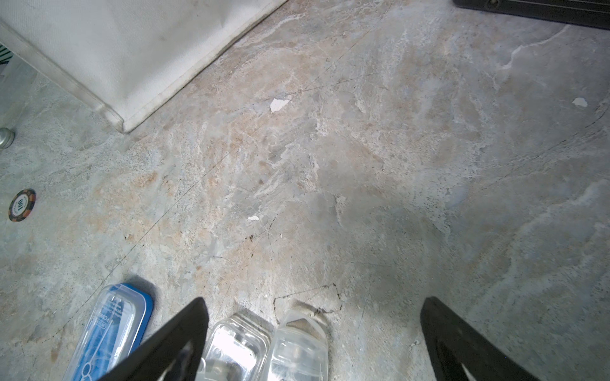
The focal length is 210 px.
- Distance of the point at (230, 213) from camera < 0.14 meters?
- No
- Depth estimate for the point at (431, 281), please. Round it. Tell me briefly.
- Its depth is about 0.16 meters.
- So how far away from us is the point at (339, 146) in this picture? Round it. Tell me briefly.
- Its depth is about 0.20 meters.
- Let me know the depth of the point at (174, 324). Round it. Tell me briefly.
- 0.08 meters or so.
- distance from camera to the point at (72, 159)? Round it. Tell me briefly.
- That's 0.27 meters.
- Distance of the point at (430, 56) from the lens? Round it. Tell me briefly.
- About 0.20 meters.
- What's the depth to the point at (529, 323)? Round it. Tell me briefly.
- I'd say 0.14 meters.
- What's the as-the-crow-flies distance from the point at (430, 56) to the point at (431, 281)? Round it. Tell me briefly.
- The distance is about 0.19 meters.
